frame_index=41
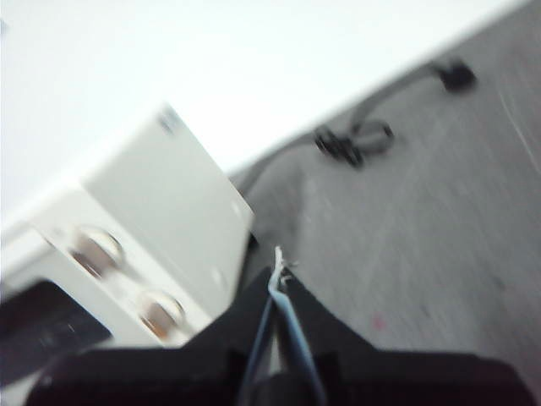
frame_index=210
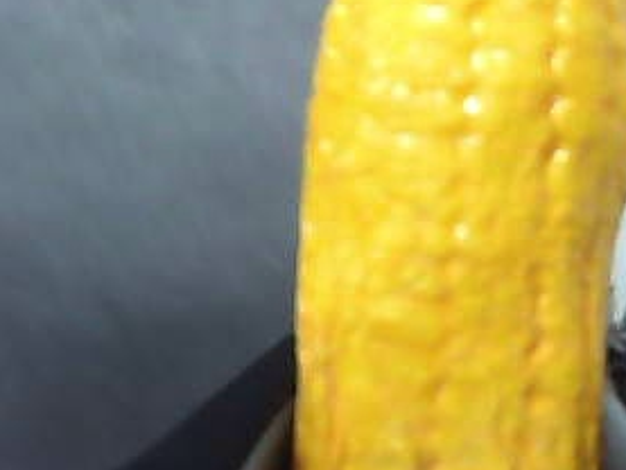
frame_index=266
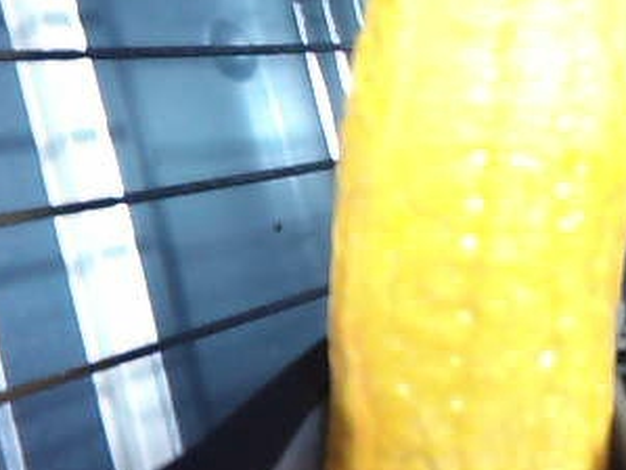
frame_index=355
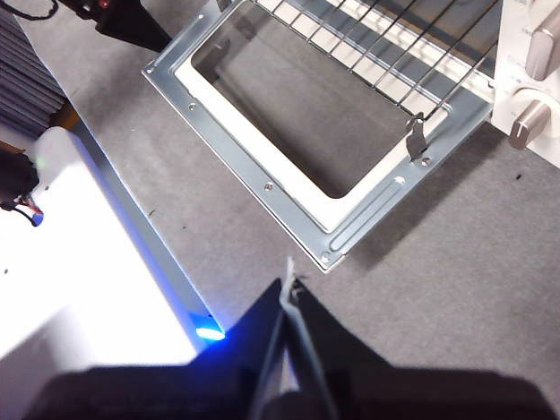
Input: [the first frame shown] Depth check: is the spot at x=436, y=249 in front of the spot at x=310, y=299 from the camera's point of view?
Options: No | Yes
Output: No
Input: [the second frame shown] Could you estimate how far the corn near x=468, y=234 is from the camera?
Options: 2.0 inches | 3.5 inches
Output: 3.5 inches
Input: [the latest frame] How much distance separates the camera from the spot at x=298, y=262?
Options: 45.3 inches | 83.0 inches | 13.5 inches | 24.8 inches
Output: 13.5 inches
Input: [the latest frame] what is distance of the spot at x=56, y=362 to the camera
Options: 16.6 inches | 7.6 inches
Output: 16.6 inches
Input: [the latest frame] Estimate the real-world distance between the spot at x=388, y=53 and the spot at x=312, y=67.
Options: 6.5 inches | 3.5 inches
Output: 3.5 inches
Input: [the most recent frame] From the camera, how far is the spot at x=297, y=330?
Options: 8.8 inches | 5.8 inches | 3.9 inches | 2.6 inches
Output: 3.9 inches
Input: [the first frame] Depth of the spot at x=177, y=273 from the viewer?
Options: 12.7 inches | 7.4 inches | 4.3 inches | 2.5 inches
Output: 12.7 inches
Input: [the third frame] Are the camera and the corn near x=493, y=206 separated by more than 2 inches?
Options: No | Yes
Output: Yes
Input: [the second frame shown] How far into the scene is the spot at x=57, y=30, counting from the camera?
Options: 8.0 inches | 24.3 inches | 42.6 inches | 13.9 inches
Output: 24.3 inches
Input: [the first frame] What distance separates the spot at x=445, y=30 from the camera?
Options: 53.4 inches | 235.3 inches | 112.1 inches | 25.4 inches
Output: 25.4 inches
